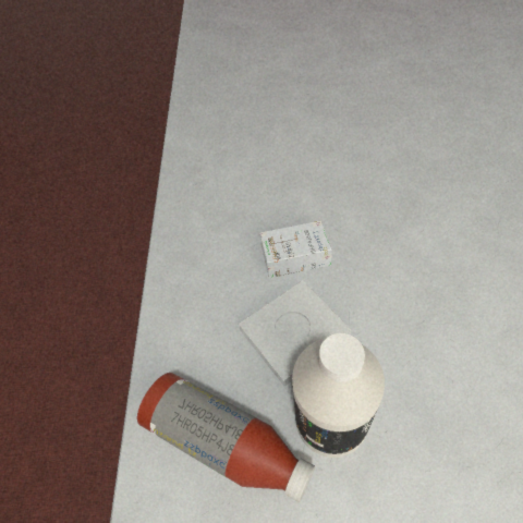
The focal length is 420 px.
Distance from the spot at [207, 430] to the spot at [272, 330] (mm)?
125
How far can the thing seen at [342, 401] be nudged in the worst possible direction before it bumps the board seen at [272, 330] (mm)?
18
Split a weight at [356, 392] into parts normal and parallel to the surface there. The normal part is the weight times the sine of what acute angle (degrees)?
37
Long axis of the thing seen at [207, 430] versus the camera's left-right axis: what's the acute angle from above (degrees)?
30
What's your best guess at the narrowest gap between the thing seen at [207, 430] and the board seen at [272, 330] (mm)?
45
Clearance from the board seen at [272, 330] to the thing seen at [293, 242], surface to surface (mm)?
22
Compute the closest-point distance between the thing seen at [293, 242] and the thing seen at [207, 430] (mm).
153
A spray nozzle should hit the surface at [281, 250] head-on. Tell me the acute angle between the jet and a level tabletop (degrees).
90
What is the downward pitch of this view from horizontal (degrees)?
53
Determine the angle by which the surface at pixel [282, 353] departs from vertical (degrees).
90
